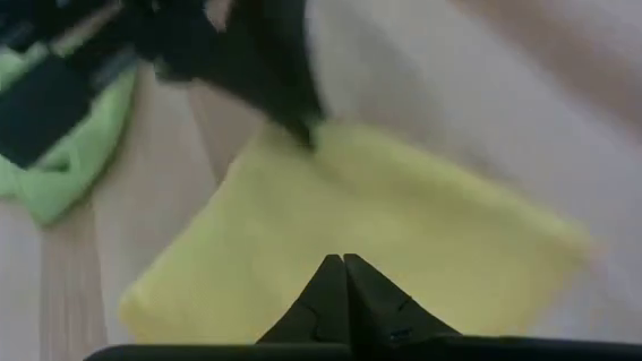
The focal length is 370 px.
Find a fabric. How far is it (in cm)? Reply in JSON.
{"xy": [479, 254], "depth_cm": 15.1}
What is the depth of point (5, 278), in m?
0.246
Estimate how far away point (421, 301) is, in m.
0.152
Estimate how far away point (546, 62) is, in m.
0.179
